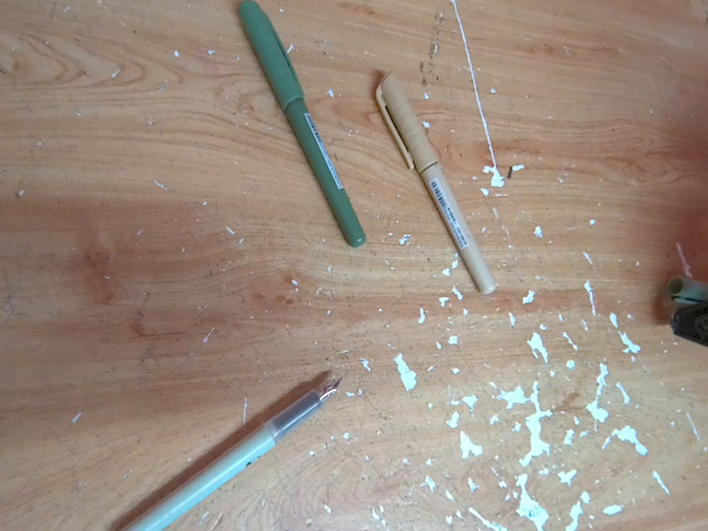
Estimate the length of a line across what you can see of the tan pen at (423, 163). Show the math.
Physical size ~ 13.8 cm
Opposite edges: (381, 81), (491, 292)
Size in pixels = sqrt((491 - 381)**2 + (292 - 81)**2) = 238 px
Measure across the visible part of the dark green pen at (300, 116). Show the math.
Physical size ~ 14.1 cm
Opposite edges: (245, 0), (361, 244)
Size in pixels = sqrt((361 - 245)**2 + (244 - 0)**2) = 270 px
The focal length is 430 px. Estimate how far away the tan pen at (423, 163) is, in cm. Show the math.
Depth = focal length * physical size / size in pixels = 430 * 13.8 / 238 = 24.9 cm
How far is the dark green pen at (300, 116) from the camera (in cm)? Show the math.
Depth = focal length * physical size / size in pixels = 430 * 14.1 / 270 = 22.5 cm
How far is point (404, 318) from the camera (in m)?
0.253
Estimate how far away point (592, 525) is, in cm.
27.1
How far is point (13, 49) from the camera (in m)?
0.208
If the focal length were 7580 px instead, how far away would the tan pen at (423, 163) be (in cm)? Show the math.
Depth = focal length * physical size / size in pixels = 7580 * 13.8 / 238 = 439.5 cm
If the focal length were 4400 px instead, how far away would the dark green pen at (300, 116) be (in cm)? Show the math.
Depth = focal length * physical size / size in pixels = 4400 * 14.1 / 270 = 229.8 cm
